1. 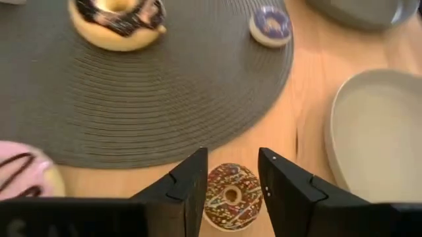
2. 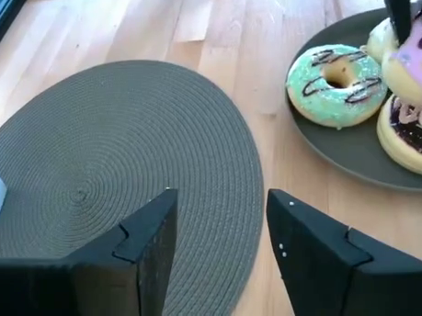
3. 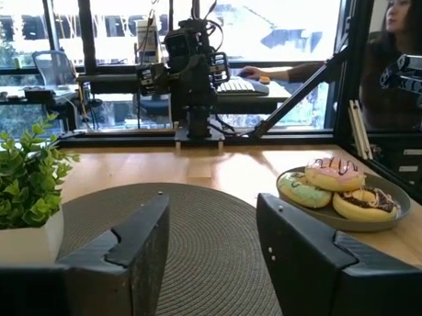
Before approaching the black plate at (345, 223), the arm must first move 0.200 m right and 0.170 m down.
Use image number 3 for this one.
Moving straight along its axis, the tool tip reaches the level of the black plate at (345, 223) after 0.249 m.
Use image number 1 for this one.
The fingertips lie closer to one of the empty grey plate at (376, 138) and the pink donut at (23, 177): the pink donut.
